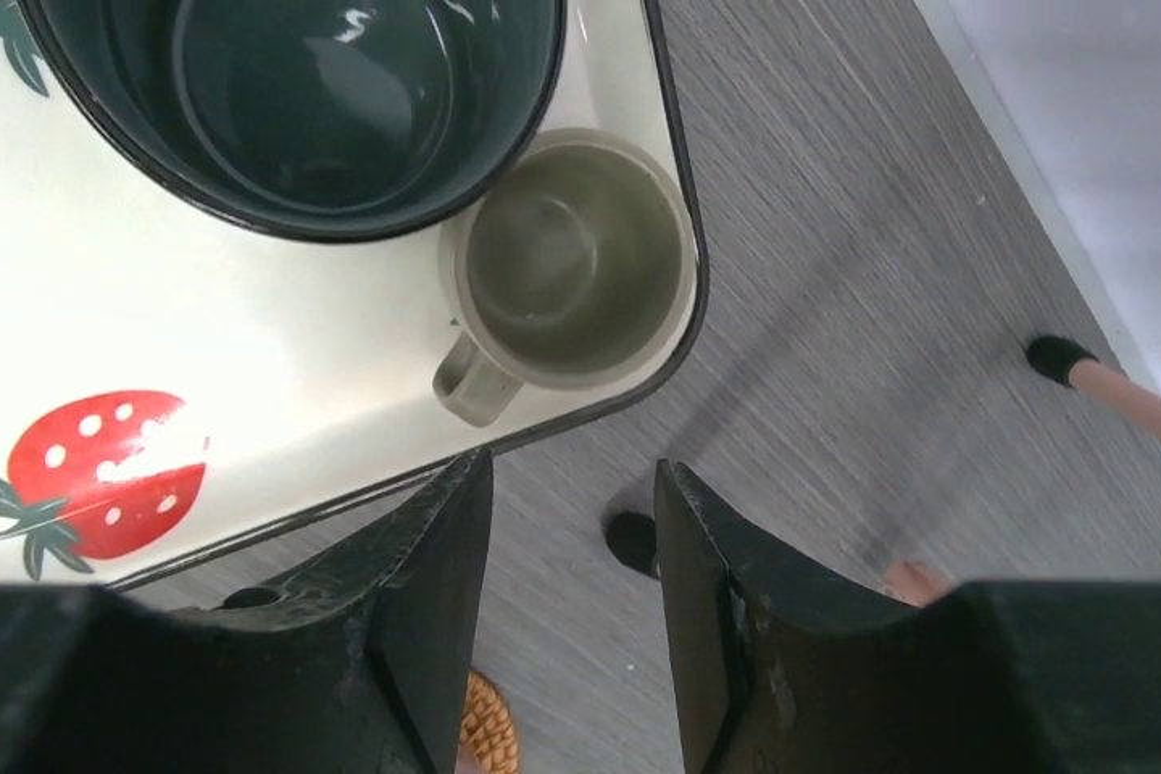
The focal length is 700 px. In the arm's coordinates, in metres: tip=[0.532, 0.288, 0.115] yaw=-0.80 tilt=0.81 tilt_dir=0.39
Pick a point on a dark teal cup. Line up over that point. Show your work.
Dark teal cup: pixel (328, 120)
Going straight down, the gripper lands at: (509, 428)
Gap right in the image ≈ -0.042 m
Gap up in the image ≈ 0.086 m
Image right, in the arm's axes = (cos(yaw), sin(yaw)) = (cos(-0.80), sin(-0.80)) = (0.697, -0.717)
Image up, in the arm's axes = (-sin(yaw), cos(yaw)) = (0.717, 0.697)
Move = gap right × image right + gap up × image up = -0.042 × (0.697, -0.717) + 0.086 × (0.717, 0.697) = (0.032, 0.090) m
Target = tip + move = (0.532, 0.288) + (0.032, 0.090) = (0.564, 0.378) m
Length of the move = √(0.032² + 0.090²) = 0.096 m
Lined up before the move (within 0.02 m)? 0.096 ≥ 0.02, so no
